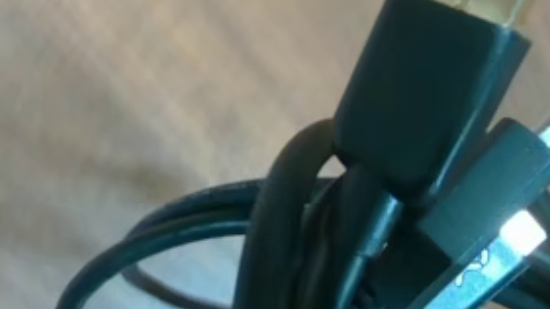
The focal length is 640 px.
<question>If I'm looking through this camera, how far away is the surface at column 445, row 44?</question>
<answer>Roughly 92 mm.</answer>
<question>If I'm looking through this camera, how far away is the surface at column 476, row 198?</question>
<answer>Roughly 95 mm.</answer>
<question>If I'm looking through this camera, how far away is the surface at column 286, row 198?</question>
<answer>Roughly 91 mm.</answer>
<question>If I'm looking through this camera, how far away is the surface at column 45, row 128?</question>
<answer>Roughly 251 mm.</answer>
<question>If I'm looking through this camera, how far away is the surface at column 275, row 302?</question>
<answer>Roughly 82 mm.</answer>
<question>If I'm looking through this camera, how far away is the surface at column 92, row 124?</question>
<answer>Roughly 260 mm.</answer>
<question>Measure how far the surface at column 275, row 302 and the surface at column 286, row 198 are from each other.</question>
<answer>About 16 mm apart.</answer>
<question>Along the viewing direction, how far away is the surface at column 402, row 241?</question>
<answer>Somewhere near 99 mm.</answer>
